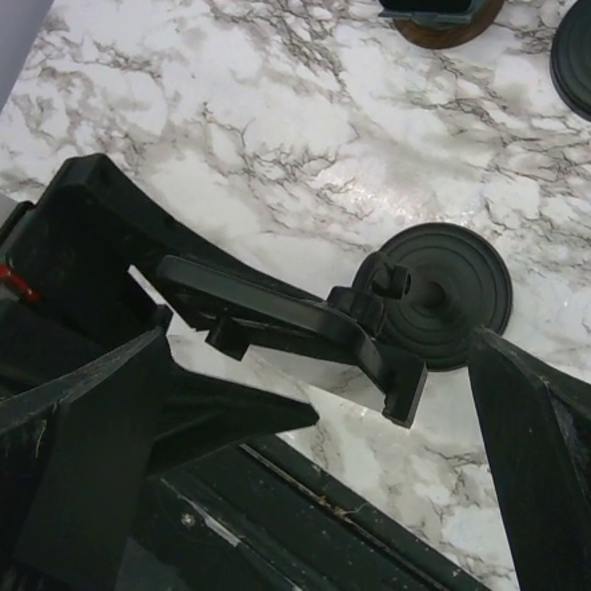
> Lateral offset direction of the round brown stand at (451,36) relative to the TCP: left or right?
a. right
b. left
a
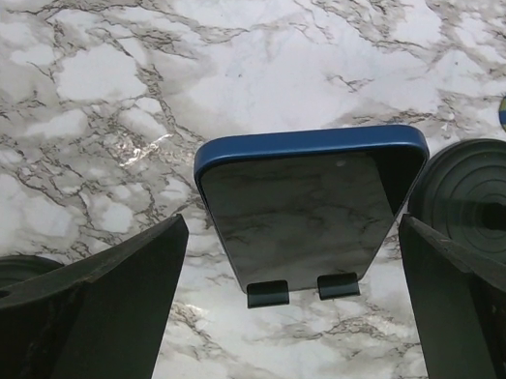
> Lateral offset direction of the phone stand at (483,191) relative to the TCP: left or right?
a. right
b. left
a
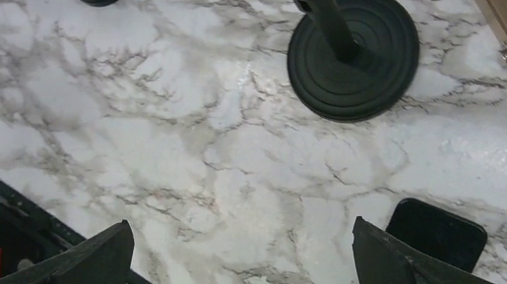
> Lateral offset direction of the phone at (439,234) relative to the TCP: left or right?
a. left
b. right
b
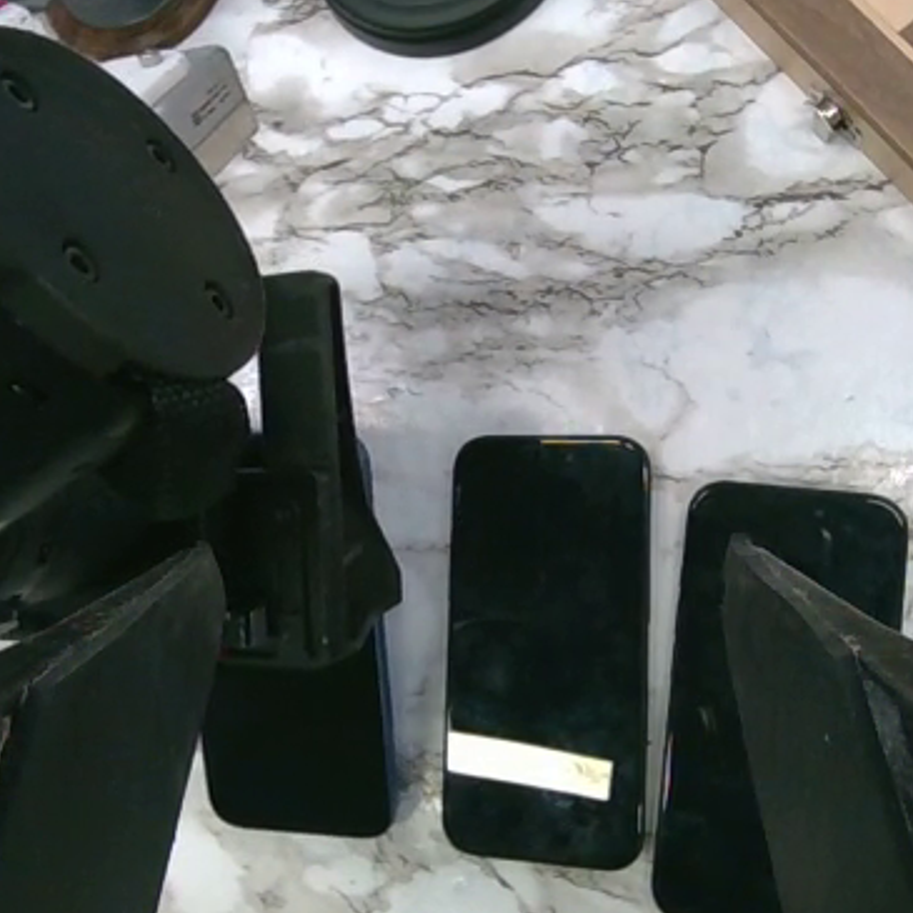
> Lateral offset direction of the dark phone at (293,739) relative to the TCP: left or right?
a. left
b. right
a
